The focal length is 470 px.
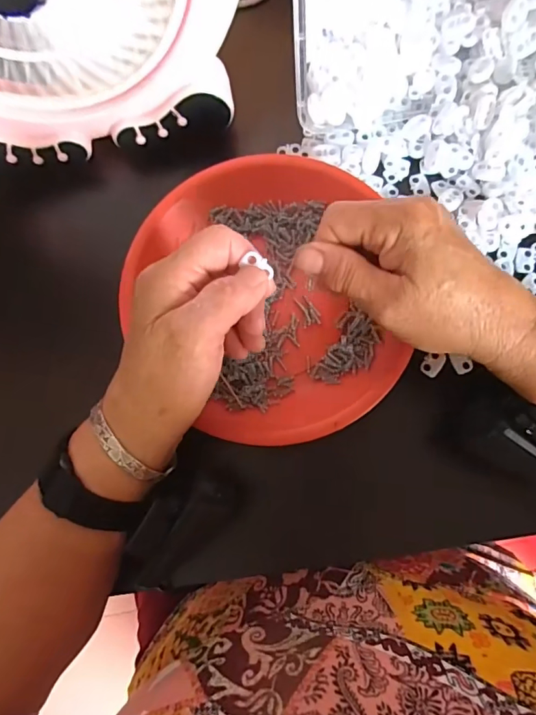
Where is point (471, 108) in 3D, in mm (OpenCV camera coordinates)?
(144, -176, 333)

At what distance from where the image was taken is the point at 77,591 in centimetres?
26.1

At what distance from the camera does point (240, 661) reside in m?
0.247

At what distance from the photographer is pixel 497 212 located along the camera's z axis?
1.062ft

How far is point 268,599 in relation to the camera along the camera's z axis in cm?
31.2

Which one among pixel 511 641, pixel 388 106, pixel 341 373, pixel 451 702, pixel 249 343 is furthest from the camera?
pixel 388 106

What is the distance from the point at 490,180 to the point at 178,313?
10.01 inches

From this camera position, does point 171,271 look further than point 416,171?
No

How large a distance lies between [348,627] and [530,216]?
29.2 cm

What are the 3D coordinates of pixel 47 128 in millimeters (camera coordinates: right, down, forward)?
(-153, -158, 331)

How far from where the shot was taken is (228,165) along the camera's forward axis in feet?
1.089

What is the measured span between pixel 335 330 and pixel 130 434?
0.520ft

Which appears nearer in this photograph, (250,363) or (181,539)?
(181,539)

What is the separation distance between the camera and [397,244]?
0.776 feet

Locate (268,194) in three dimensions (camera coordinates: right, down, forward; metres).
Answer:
(0.001, -0.117, 0.341)

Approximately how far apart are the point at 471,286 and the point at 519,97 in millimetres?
193

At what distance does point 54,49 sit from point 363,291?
0.233 m

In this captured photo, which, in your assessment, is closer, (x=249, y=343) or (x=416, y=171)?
(x=249, y=343)

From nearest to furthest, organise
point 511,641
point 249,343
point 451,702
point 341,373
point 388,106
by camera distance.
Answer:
point 451,702 → point 511,641 → point 249,343 → point 341,373 → point 388,106

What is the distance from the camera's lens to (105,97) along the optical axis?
0.326 m

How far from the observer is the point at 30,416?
0.383 m

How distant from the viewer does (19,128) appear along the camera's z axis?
1.071ft

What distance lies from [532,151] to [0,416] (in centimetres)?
43.8
